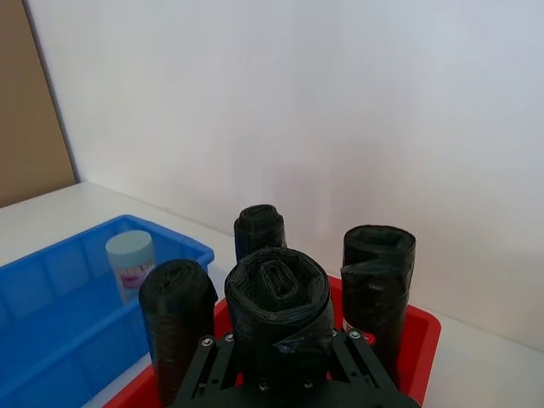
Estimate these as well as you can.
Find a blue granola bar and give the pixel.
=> No blue granola bar in view
Find the jar. Give the pixel, then the depth in mm.
=> (130, 259), 364 mm
